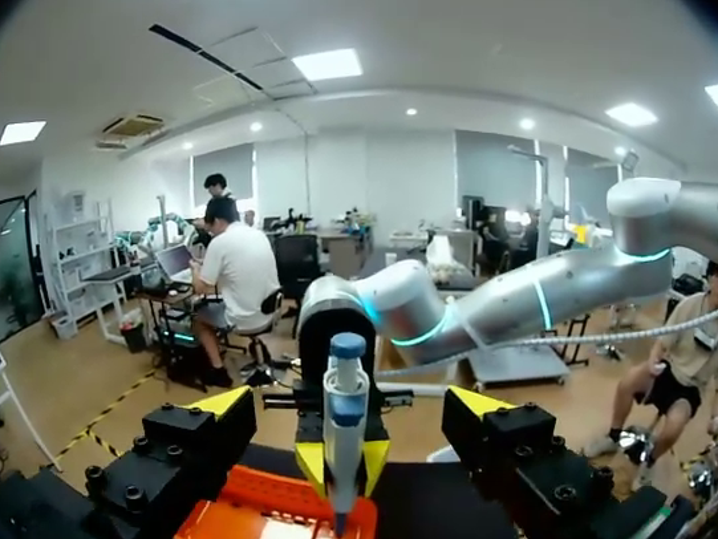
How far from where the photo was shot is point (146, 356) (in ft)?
6.504

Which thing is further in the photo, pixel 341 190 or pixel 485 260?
pixel 341 190

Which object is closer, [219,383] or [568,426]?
[568,426]

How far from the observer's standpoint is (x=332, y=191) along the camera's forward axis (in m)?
4.727

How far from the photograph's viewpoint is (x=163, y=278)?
5.337 feet

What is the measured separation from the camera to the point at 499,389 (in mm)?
1638

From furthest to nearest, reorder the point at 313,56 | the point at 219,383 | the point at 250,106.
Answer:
the point at 250,106 > the point at 313,56 > the point at 219,383

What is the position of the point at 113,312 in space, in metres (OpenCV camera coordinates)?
(-3.561, 0.565, 2.908)

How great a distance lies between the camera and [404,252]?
7.447ft

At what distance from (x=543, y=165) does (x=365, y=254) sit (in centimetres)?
271.4

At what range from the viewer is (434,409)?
1550 mm

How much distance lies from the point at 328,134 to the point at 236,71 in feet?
8.379

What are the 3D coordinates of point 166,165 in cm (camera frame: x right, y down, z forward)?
(-395.7, -225.7, 458.8)

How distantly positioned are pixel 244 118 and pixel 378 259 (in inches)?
115.31

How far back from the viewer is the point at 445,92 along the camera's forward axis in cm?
278.5

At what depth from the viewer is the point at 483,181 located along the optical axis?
459.2cm

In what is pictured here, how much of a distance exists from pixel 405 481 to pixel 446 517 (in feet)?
0.335

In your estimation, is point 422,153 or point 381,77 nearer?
point 381,77

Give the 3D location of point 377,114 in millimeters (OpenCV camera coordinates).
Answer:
(299, -2330, 3785)

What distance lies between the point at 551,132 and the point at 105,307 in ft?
25.447

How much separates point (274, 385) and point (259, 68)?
285.2 centimetres

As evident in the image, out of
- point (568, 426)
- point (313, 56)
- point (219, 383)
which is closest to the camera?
point (568, 426)

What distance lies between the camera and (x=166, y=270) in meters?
1.711
